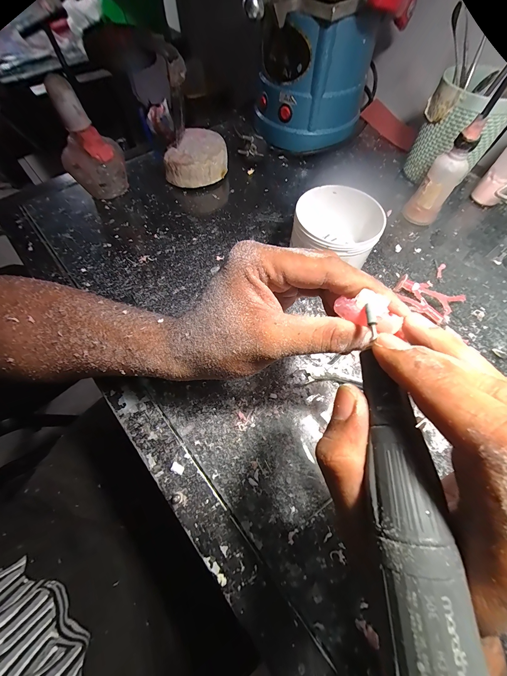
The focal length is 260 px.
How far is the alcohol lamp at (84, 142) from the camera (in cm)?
32.8
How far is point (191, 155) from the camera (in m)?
0.350
